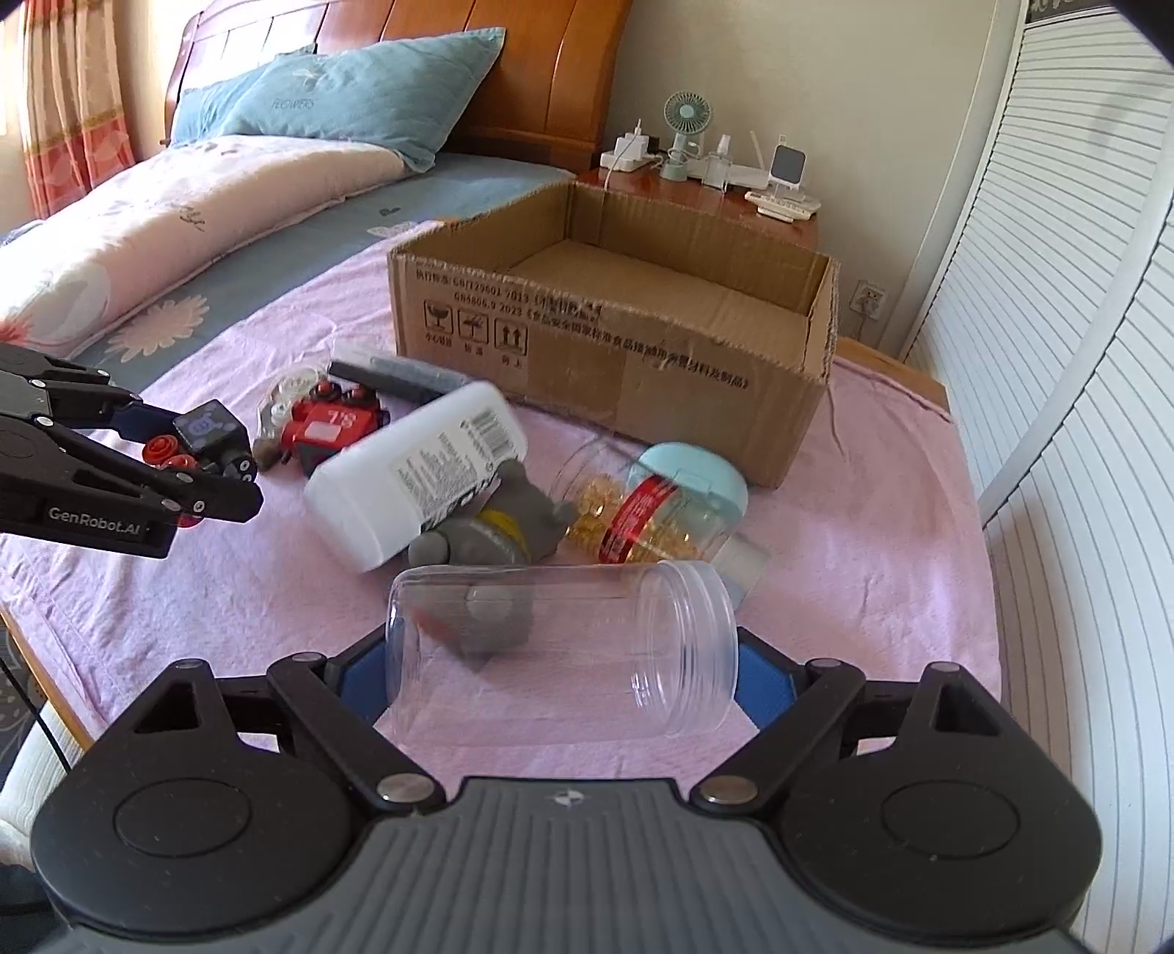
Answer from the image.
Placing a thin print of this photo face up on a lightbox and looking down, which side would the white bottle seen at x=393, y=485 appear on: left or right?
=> left
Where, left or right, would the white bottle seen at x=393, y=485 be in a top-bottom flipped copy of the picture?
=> left
